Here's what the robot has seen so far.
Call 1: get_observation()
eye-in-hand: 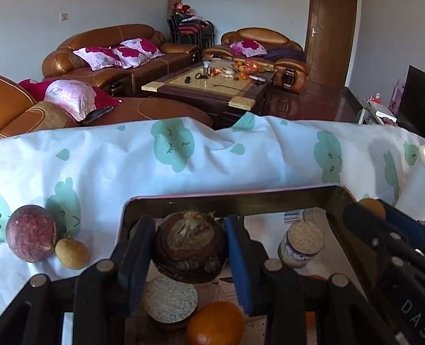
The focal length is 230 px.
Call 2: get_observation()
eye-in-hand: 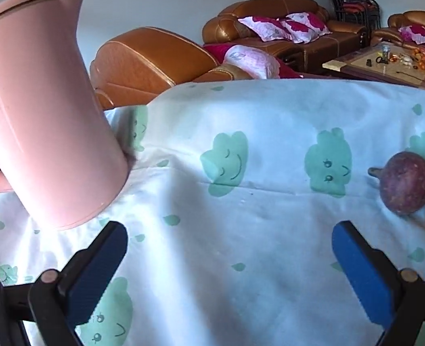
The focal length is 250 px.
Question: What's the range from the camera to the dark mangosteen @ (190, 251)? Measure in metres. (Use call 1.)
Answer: 0.10 m

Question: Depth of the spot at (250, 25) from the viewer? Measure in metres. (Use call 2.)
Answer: 2.03 m

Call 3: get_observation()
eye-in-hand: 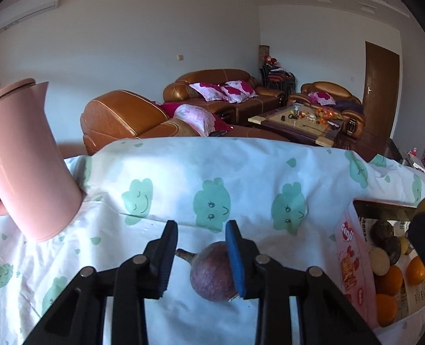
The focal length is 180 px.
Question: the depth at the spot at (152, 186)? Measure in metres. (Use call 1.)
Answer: 0.20 m

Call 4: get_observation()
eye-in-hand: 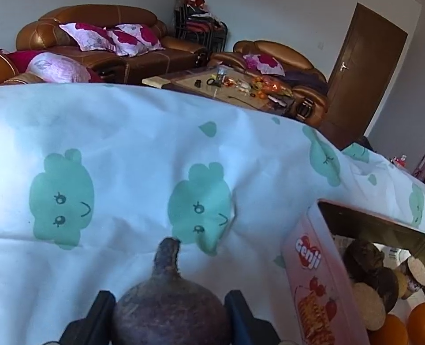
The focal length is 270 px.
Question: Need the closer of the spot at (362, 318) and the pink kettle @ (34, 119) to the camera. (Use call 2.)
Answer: the spot at (362, 318)

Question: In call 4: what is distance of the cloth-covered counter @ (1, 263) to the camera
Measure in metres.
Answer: 0.11 m

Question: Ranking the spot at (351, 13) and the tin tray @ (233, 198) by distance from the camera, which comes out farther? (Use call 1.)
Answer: the spot at (351, 13)

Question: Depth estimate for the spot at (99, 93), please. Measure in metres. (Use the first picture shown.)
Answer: 1.21 m

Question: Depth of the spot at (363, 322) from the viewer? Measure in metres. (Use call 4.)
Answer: 0.10 m

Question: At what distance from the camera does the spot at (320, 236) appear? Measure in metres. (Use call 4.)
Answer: 0.15 m

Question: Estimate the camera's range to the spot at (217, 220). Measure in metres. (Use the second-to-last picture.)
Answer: 0.20 m

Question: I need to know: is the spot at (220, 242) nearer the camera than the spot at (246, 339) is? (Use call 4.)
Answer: no

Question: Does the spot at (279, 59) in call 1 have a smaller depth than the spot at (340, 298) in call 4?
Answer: no

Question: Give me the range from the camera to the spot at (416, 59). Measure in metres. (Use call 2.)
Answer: 1.27 m

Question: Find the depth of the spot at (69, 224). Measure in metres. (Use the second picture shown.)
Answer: 0.21 m

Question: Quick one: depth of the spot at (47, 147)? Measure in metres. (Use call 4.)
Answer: 0.15 m

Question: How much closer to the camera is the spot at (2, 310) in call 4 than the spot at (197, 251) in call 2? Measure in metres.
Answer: 0.08 m

